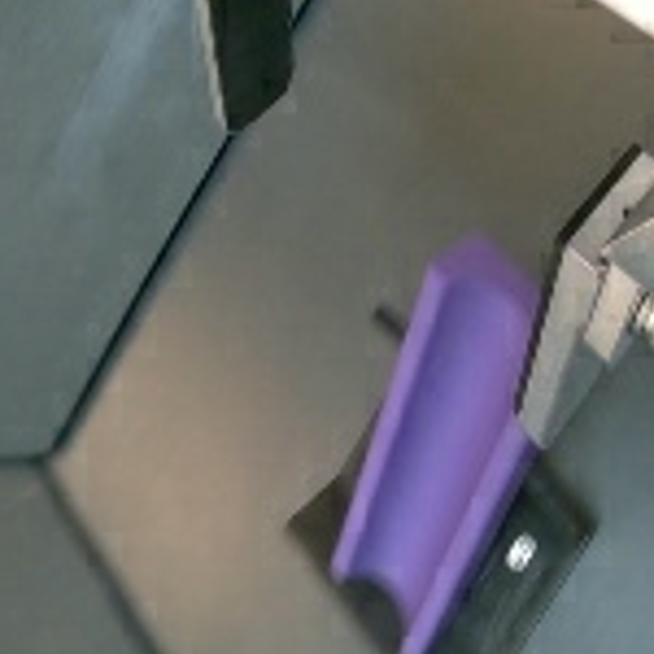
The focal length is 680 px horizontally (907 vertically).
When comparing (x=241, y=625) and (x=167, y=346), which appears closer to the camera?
(x=241, y=625)

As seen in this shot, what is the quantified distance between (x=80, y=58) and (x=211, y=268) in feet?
0.40

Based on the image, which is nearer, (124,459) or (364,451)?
(364,451)

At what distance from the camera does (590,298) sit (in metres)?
0.12

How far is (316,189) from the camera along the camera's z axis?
0.42 m

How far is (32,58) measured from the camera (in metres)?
0.42

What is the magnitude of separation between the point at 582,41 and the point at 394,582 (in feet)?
0.79

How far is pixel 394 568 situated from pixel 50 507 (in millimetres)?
257

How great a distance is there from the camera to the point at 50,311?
45.6cm

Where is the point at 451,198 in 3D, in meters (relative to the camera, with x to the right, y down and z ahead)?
(0.071, -0.055, 0.388)

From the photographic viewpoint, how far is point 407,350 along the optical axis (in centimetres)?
27.5

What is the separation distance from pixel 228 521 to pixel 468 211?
201 millimetres

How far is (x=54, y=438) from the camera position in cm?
47.9

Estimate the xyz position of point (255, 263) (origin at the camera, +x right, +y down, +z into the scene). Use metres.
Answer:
(-0.045, -0.030, 0.435)

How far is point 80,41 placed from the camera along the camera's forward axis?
42.1cm

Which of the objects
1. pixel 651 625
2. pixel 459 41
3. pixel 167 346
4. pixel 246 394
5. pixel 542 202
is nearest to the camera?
pixel 651 625

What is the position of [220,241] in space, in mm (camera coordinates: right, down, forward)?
(-69, -41, 448)

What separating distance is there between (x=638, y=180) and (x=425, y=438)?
0.20 meters

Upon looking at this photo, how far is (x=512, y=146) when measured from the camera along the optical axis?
0.38m

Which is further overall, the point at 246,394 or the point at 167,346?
the point at 167,346

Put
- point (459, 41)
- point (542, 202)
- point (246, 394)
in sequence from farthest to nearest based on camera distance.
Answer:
point (246, 394), point (459, 41), point (542, 202)

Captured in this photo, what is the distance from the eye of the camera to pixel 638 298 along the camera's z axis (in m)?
0.11

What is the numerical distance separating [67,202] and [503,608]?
0.32 metres
